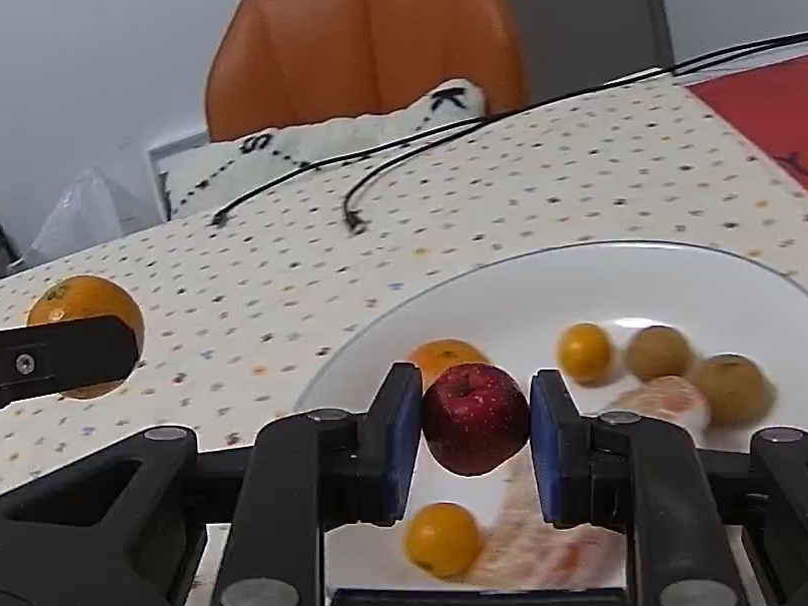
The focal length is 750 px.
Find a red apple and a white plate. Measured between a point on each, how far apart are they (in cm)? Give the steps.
Red apple: pixel (473, 408), depth ≈ 12.2 cm
White plate: pixel (512, 309), depth ≈ 33.5 cm
Offset in the image plane ≈ 2.0 cm
Depth offset = 33.5 - 12.2 = 21.3 cm
Straight-line distance = sqrt(offset in the image plane^2 + depth offset^2) = sqrt(2.0^2 + 21.3^2) = 21.4 cm
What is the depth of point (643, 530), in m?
0.070
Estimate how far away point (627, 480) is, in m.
0.092
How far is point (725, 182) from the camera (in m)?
0.439
